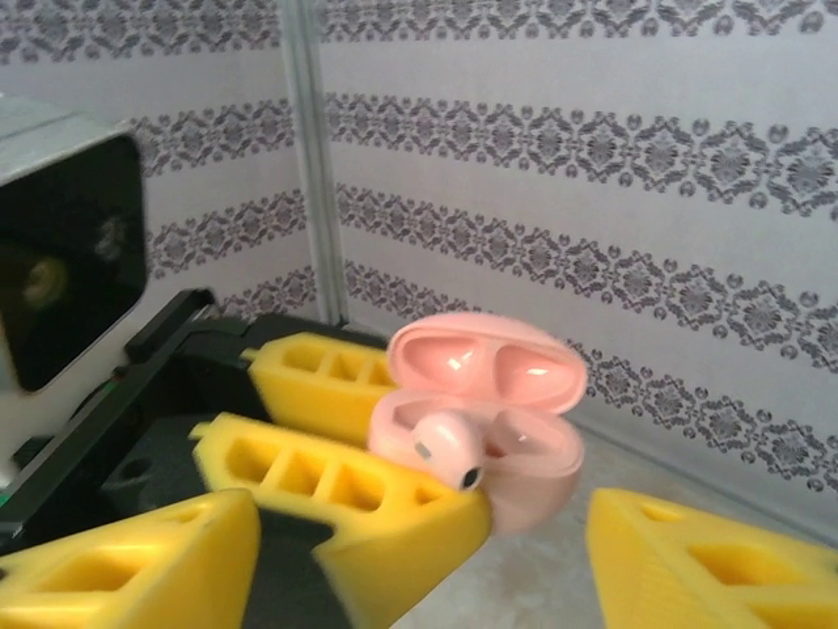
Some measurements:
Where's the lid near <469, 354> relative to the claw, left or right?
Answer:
right
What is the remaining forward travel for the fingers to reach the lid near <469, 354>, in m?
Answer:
0.040
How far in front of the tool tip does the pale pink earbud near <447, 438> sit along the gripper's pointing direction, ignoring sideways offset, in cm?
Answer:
1.3
